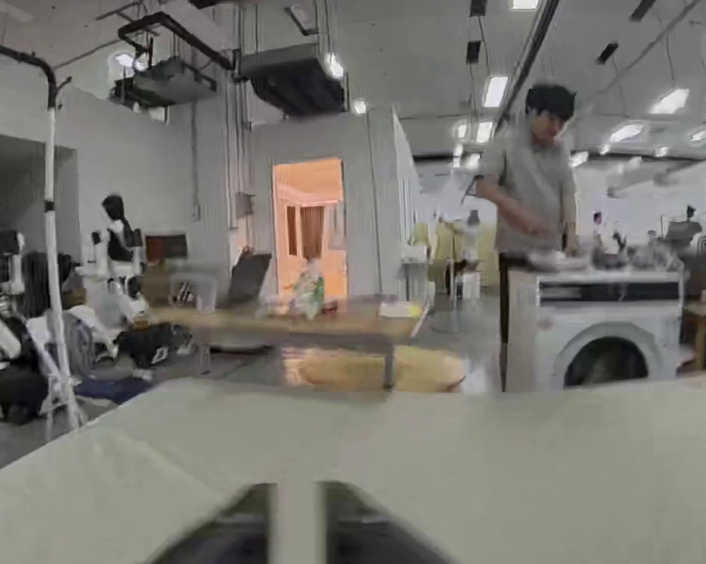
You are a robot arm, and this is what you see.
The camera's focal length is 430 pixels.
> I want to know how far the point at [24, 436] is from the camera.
Somewhere near 188.1 cm.
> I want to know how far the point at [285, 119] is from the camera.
Somewhere near 642.3 cm.
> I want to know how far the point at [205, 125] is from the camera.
Somewhere near 592.6 cm.
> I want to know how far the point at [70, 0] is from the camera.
Somewhere near 464.4 cm.
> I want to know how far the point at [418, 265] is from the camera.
Somewhere near 643.7 cm.
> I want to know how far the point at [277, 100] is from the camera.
Somewhere near 561.4 cm.
